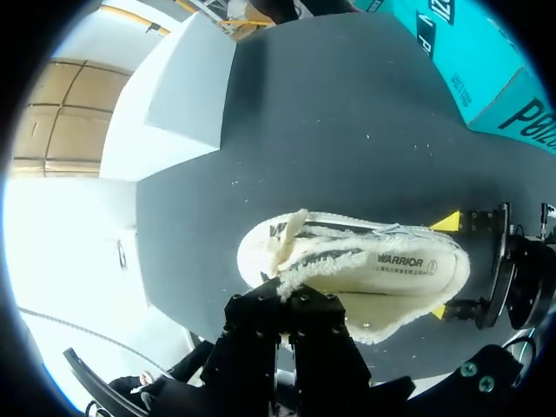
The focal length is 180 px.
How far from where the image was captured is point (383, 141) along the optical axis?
180 mm

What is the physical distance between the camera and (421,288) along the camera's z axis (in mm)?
144

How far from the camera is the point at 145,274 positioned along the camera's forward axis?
0.414 m

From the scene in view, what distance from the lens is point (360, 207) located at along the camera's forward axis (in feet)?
0.640

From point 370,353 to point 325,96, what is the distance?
362mm

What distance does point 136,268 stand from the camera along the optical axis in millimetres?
742

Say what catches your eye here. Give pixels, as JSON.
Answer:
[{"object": "cream tongue", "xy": [291, 252]}]

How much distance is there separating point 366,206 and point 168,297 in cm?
47.4

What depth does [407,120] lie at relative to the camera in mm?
166

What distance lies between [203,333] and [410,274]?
0.403 metres

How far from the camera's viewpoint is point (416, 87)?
0.153m

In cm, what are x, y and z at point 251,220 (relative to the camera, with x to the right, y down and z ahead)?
(-4.8, 0.7, 25.0)

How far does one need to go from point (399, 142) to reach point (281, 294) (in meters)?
0.202

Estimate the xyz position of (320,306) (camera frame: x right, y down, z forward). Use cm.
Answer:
(1.7, 4.6, 8.3)

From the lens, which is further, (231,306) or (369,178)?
(369,178)

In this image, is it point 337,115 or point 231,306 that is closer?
point 231,306

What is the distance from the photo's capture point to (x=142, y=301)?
760mm

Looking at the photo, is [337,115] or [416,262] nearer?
[416,262]
